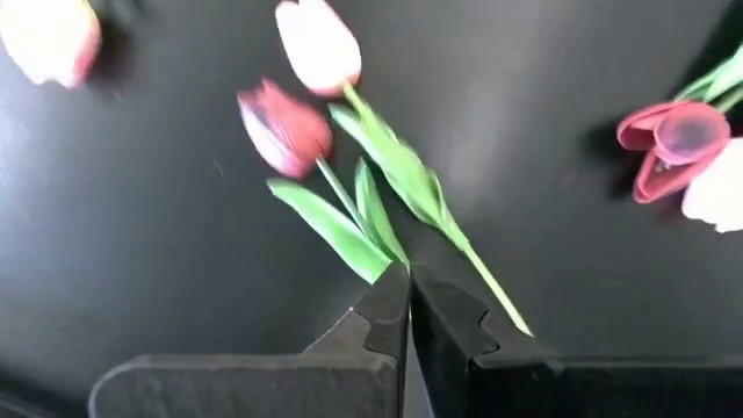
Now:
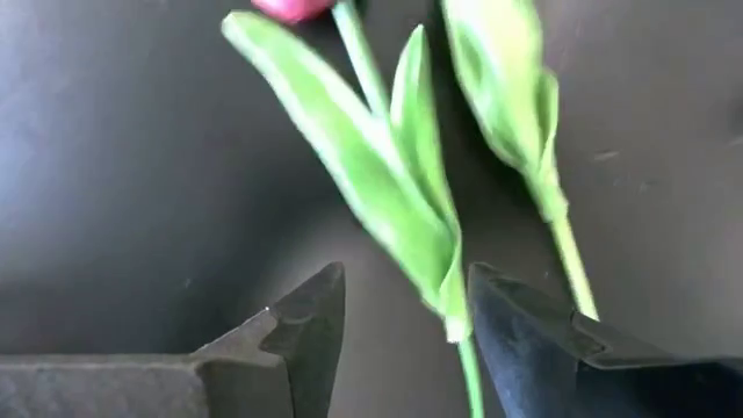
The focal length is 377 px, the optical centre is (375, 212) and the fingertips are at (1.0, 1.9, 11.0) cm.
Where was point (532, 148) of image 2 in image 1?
[434, 211]
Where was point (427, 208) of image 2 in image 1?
[387, 257]
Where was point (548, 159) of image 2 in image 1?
[445, 215]
